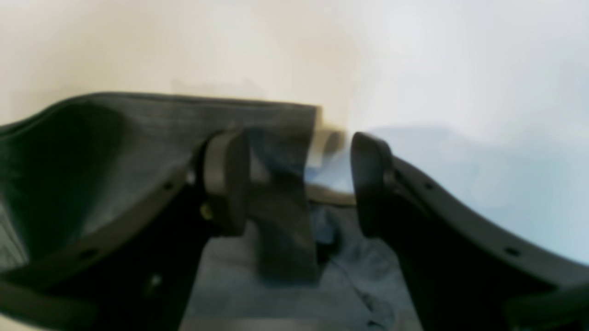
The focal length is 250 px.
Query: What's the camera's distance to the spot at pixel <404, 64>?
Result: Around 104 mm.
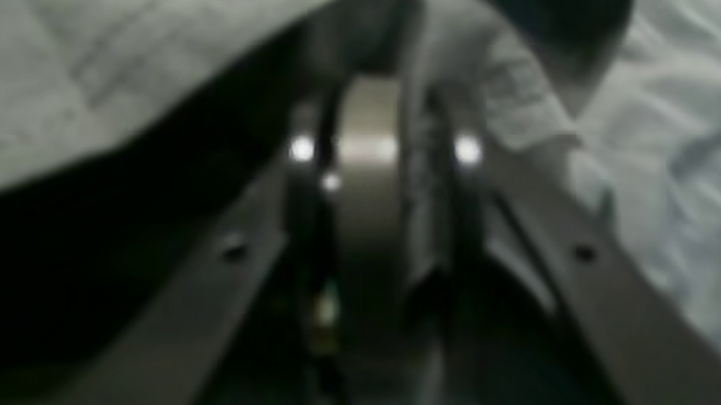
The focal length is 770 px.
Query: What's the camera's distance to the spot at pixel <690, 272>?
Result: Around 230 mm.
